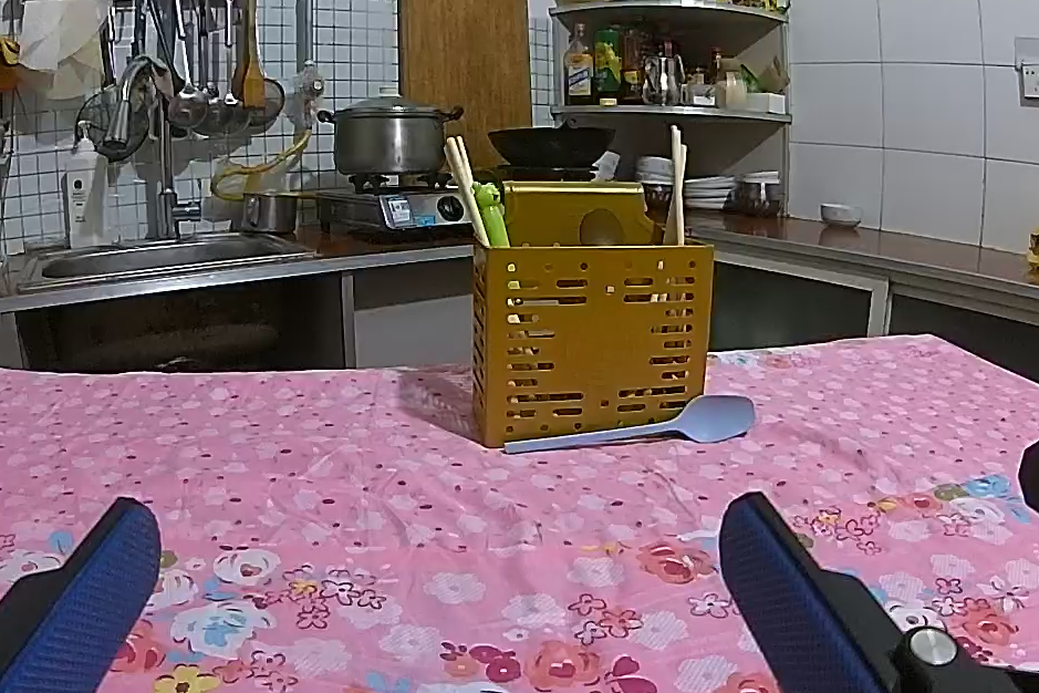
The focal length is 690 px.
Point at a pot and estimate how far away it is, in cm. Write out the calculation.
Location: (390, 134)
Opposite edges: (389, 93), (392, 174)
Span in pixels = sqrt((392 - 389)**2 + (174 - 93)**2) = 81 px
True span ~ 17.6 cm
Distance from the camera = focal length * true span / span in pixels = 690 * 17.6 / 81 = 149.9 cm
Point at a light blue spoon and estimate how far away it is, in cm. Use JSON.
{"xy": [709, 419], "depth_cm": 43.7}
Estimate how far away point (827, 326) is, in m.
1.328
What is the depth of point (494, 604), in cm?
27.6
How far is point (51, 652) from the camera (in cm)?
6.6
